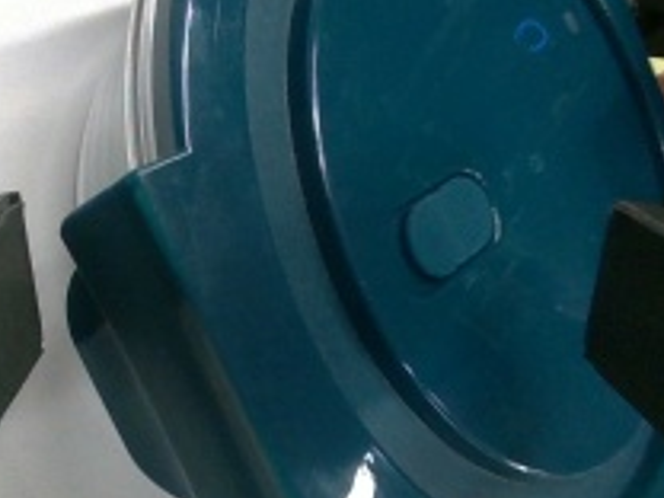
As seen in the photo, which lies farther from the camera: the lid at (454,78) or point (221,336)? The lid at (454,78).
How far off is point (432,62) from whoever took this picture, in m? Point (432,62) sits about 0.113 m away.
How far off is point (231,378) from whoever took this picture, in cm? Around 7.5 cm.
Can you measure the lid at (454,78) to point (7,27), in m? Close to 0.090 m.
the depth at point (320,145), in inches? 3.6 in, roughly.
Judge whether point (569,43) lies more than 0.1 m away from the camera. Yes.
